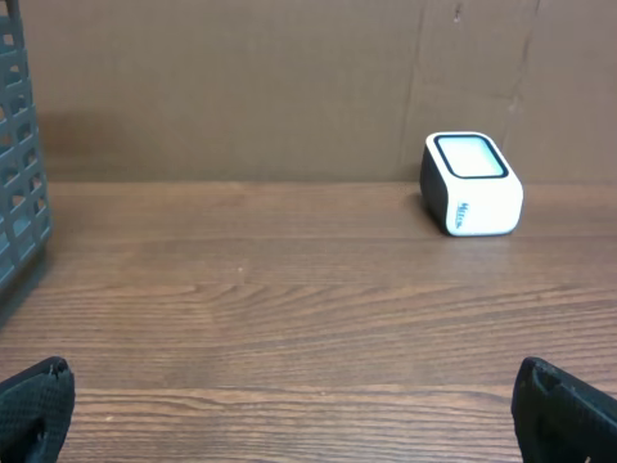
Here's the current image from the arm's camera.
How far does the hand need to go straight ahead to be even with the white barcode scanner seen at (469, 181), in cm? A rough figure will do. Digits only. 36
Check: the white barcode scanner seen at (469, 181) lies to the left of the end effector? No.
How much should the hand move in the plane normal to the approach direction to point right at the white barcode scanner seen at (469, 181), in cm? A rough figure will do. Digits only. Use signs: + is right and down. [20, 8]
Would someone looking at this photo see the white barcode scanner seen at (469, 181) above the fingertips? Yes.
